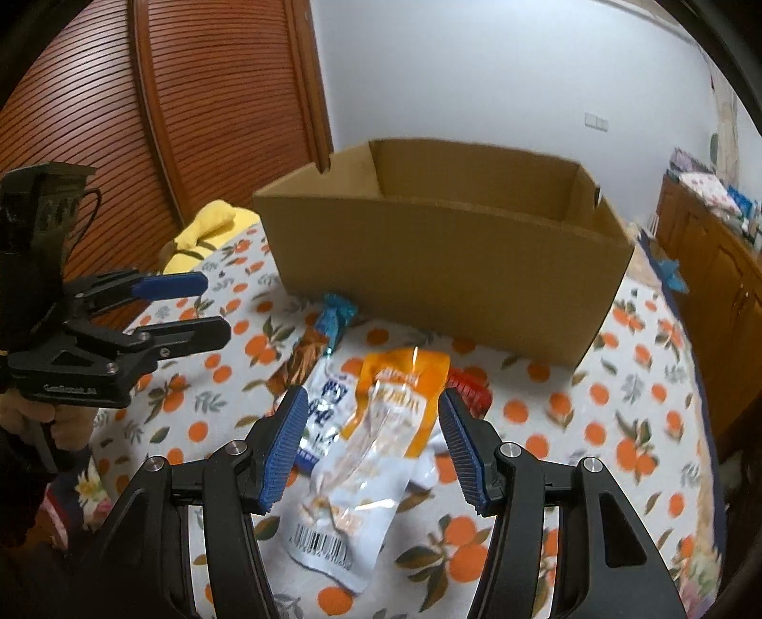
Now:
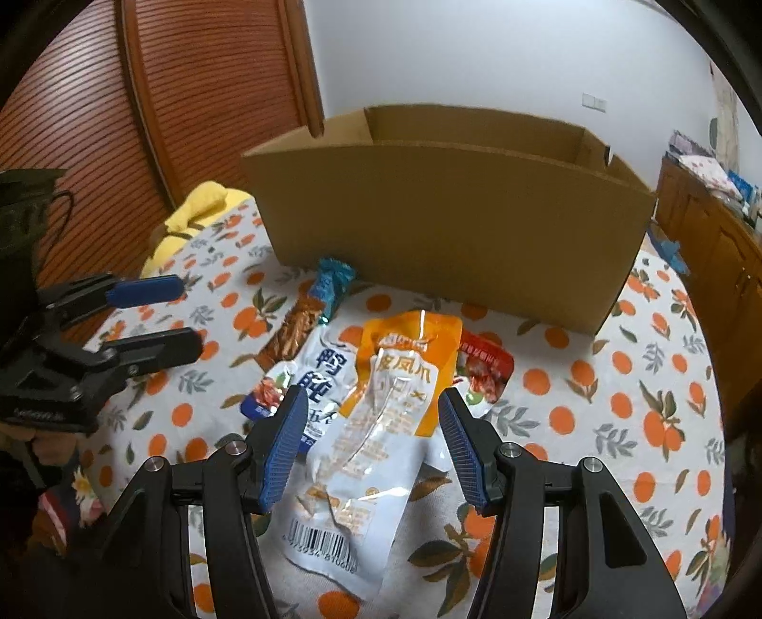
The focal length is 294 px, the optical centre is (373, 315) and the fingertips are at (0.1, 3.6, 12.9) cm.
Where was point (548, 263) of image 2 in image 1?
[530, 306]
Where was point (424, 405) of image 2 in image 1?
[412, 432]
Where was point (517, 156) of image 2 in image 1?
[506, 217]
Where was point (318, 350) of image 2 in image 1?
[323, 380]
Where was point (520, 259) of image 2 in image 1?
[505, 302]
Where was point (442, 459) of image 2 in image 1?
[426, 477]
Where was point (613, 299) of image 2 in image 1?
[592, 336]
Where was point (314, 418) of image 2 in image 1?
[318, 439]
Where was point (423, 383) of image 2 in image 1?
[412, 413]
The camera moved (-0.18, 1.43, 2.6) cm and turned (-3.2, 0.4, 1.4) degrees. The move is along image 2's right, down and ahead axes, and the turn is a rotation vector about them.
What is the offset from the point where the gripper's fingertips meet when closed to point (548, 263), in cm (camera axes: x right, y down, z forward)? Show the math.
In image 1: (530, 306)
Lens distortion: too large to triangulate
Depth by eye ≈ 16.1 cm
Right of the camera ≈ 11.1 cm
Down from the camera ≈ -3.3 cm
From the fingertips = (right, down, depth) - fingertips = (11.1, -3.3, 16.1) - (0.1, 3.6, 12.9) = (11.0, -6.9, 3.2) cm
Would the fingertips close on that exact spot? no
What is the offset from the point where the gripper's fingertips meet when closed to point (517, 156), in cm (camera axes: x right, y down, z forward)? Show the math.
In image 1: (506, 217)
Lens distortion: too large to triangulate
Depth by eye ≈ 12.4 cm
Right of the camera ≈ 7.5 cm
Down from the camera ≈ -8.3 cm
From the fingertips = (right, down, depth) - fingertips = (7.5, -8.3, 12.4) - (0.1, 3.6, 12.9) = (7.4, -11.9, -0.5) cm
Would the fingertips close on that exact spot? no
